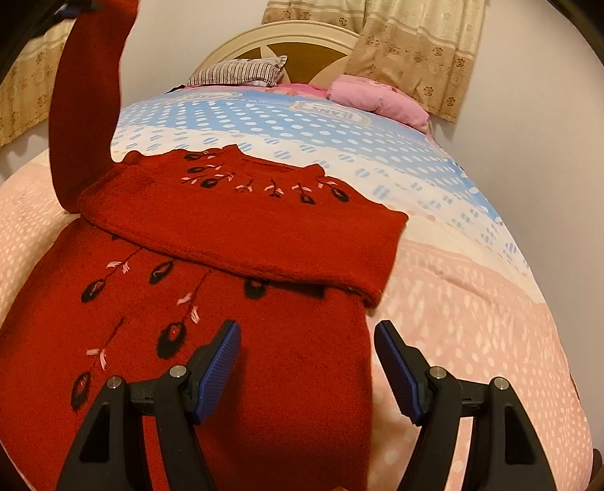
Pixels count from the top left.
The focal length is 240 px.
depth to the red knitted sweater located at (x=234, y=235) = 21.2 centimeters
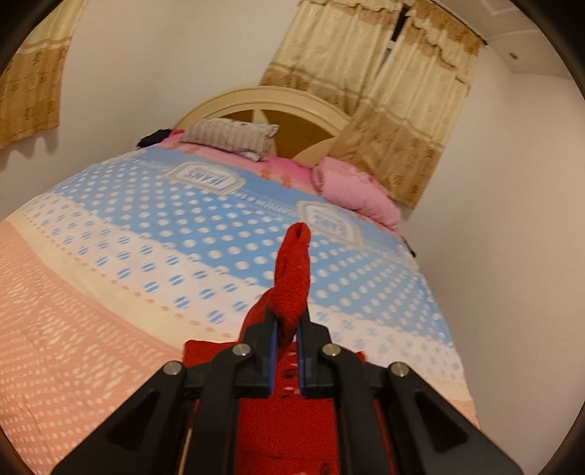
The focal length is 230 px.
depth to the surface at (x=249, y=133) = 129.4 centimeters
